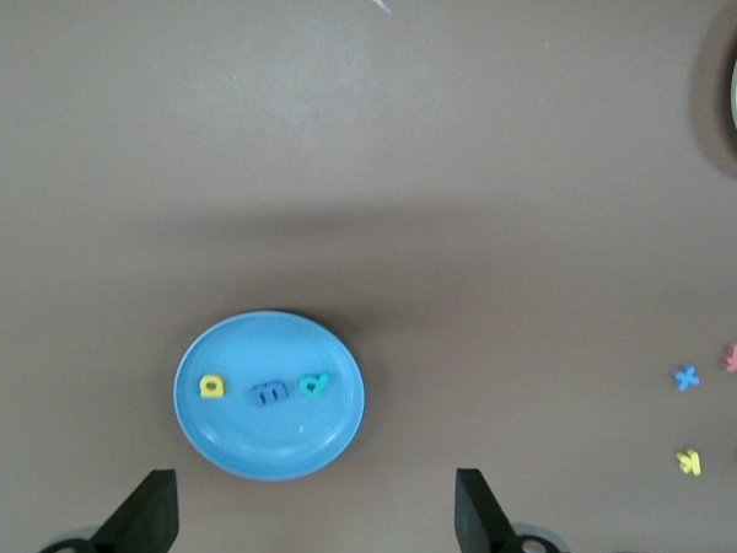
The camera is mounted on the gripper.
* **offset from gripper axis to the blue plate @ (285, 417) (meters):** left 0.059 and down 0.098
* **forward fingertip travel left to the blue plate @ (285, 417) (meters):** 0.354
